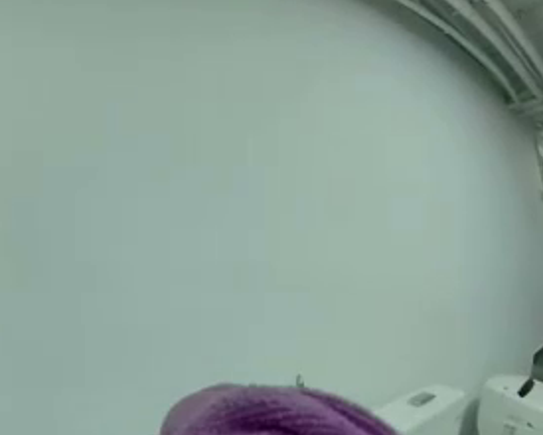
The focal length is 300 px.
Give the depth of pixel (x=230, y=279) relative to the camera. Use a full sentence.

The range from the camera to pixel (x=230, y=279) is 832 mm.

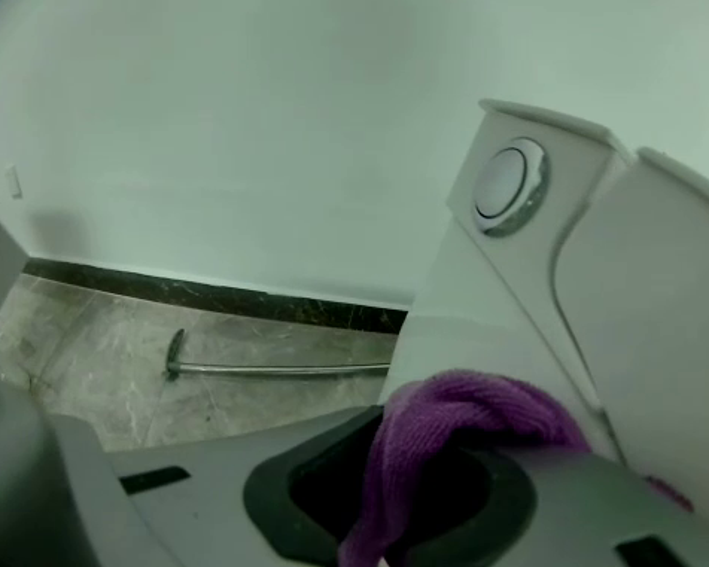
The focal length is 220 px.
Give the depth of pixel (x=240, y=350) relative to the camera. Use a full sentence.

The range from the camera to pixel (x=240, y=350) is 497 mm.

